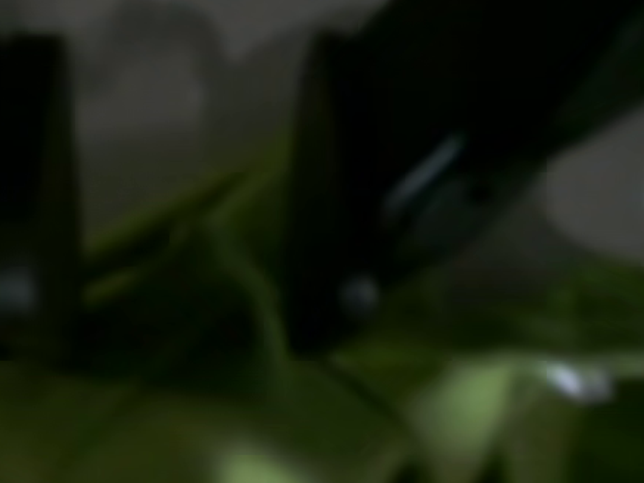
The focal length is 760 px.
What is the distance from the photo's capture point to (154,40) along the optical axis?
14.4cm

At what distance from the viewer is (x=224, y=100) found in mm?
153

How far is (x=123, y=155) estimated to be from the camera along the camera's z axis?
5.87 inches

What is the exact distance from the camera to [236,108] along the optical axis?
0.507 feet

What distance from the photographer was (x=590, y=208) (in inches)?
7.47

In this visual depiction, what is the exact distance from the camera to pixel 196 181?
155 millimetres

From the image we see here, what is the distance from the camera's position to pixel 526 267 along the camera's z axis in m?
0.19

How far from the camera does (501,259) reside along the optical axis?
18.5cm

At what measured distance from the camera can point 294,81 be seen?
0.515 ft
